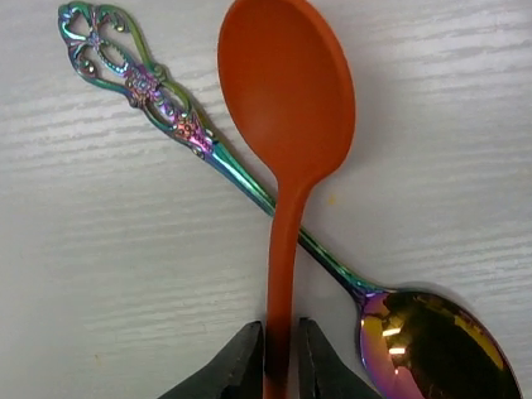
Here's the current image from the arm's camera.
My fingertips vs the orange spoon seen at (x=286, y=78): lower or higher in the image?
lower
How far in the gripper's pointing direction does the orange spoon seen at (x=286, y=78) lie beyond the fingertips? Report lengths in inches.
1.2 in
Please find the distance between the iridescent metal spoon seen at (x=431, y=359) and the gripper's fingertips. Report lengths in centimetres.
4.4 cm
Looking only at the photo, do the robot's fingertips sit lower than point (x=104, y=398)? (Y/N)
N
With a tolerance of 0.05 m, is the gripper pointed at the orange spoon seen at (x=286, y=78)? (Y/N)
N
